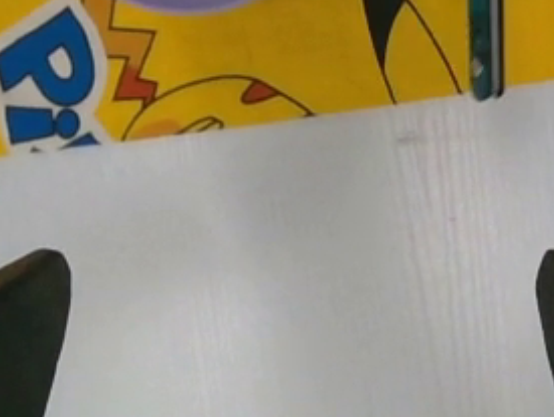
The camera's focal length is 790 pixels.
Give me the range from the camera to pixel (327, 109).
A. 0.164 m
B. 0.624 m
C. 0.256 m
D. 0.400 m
D
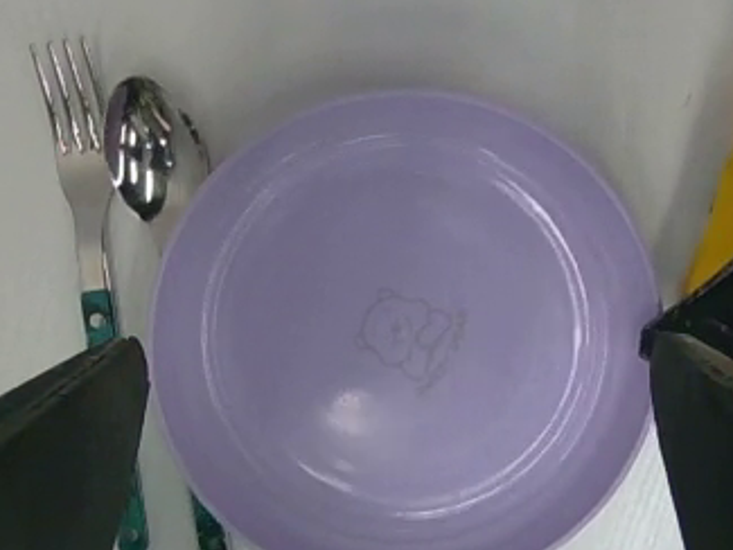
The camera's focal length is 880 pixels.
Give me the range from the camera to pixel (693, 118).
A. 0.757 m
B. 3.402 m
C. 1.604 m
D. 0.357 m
D
